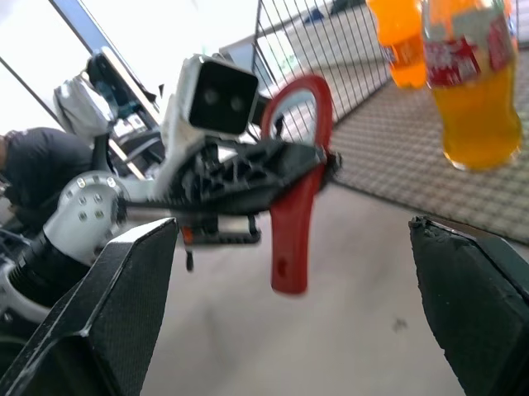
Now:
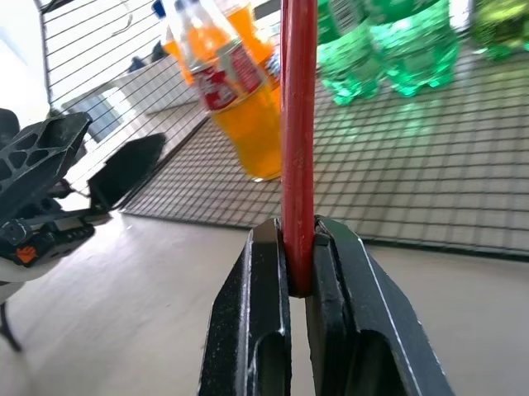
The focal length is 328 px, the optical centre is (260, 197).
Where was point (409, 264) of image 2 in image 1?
out of view
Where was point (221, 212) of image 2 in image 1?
[412, 194]
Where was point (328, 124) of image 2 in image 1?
out of view
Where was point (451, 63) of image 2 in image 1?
out of view
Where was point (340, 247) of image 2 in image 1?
on the gripper
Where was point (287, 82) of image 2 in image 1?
moved
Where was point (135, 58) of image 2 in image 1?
[313, 8]
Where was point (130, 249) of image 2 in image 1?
hidden
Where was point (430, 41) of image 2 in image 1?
out of view
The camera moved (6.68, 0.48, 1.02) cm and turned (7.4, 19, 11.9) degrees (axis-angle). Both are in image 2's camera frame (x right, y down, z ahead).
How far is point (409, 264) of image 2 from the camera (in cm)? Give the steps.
In image 1: out of view, so can't triangulate
Estimated depth ≈ 17.2 cm
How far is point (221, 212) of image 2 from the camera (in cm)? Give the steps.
In image 1: (412, 194)
Lens distortion: small
Corrected for the turn = (412, 194) rotated by (-7.4, -19, -11.9) degrees = (295, 217)
Disparity in x = 295 - 221 = 74 px
Pixels from centre = 295 - 260 = 35 px
Depth = (focal length × move right - pixels from centre × move ahead) / disparity = (328 × 6.68 - 35 × 1.02) / 74 = (2191.04 - 35.7) / 74 = 2155.34 / 74 = 29.1 cm
